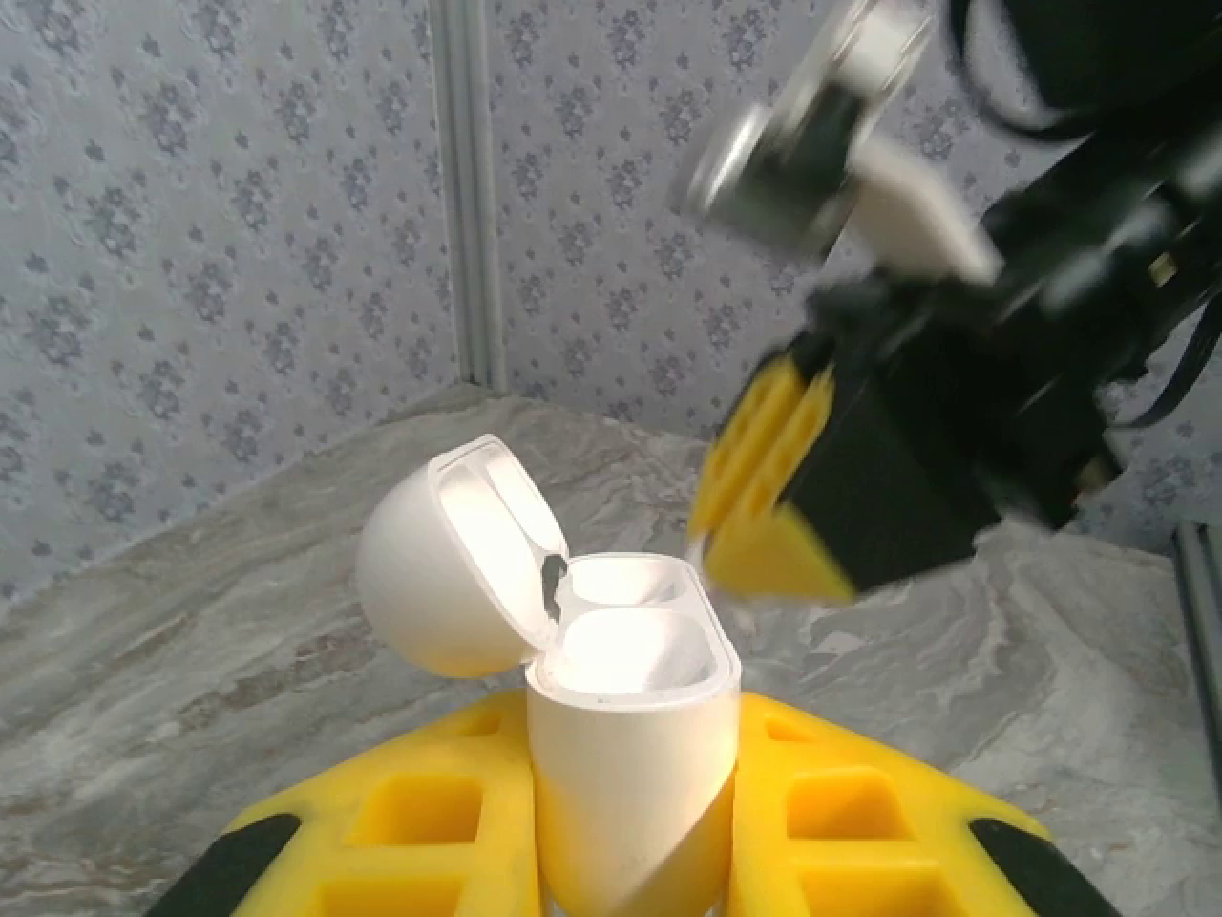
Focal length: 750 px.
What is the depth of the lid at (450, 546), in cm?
6.9
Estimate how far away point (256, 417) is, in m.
0.674
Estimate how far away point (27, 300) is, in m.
0.498
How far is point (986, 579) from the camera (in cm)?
55.1
